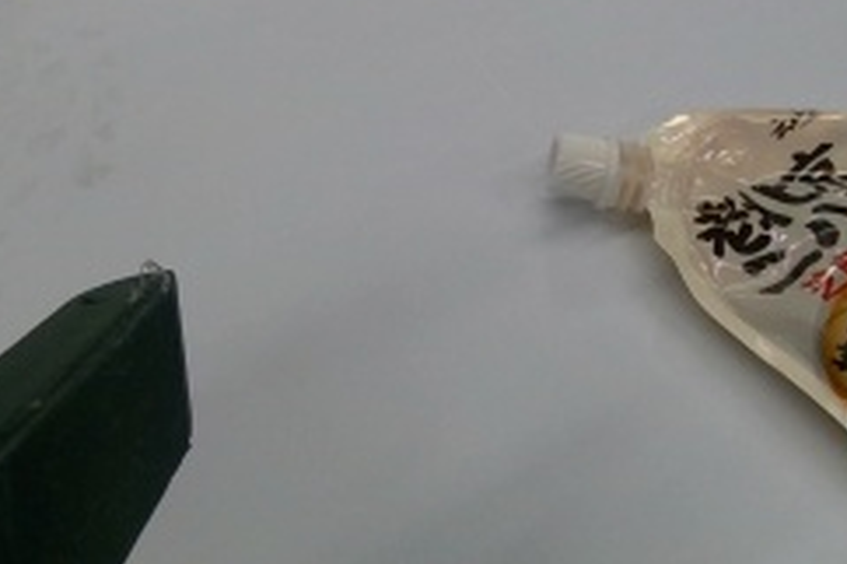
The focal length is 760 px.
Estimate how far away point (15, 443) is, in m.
0.062
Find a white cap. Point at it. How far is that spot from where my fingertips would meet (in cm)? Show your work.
Where the fingertips would meet: at (503, 309), depth ≈ 11.4 cm
White cap: at (582, 155), depth ≈ 20.8 cm
Forward = object depth − fingertip depth = 20.8 − 11.4 = 9.4 cm
Right of the fingertips ≈ 3.0 cm
Down from the fingertips ≈ -3.6 cm
Straight-line distance = √(forward² + right² + down²) = √(9.4² + 3.0² + (-3.6)²) = 10.5 cm
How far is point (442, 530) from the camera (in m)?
0.164
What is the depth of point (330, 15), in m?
0.303
